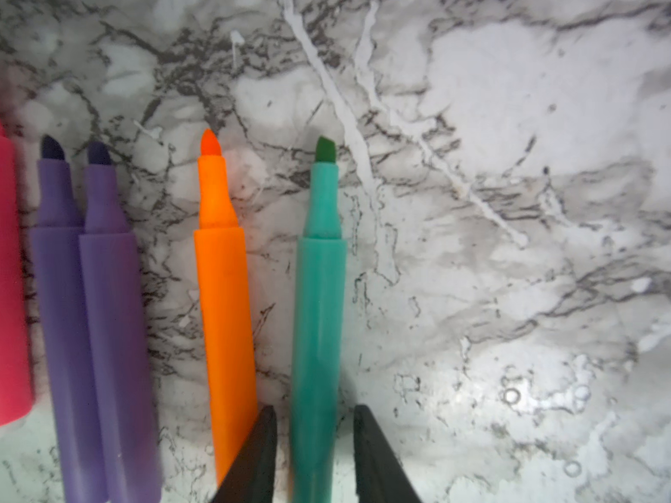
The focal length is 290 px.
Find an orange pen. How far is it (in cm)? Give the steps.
Pixel: (220, 235)
Opposite edges: (201, 308), (249, 303)
Apparent size = sqrt((249 - 201)^2 + (308 - 303)^2) = 48 px
True size: about 1.4 cm
Distance from the camera = focal length * true size / apparent size = 290 * 1.4 / 48 = 8.5 cm
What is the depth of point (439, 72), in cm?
8.2
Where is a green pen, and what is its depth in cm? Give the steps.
Pixel: (320, 251)
Opposite edges: (294, 322), (341, 324)
Apparent size = sqrt((341 - 294)^2 + (324 - 322)^2) = 47 px
True size: about 1.4 cm
Distance from the camera = focal length * true size / apparent size = 290 * 1.4 / 47 = 8.6 cm
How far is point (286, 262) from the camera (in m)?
0.095
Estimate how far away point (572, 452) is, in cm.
9.3
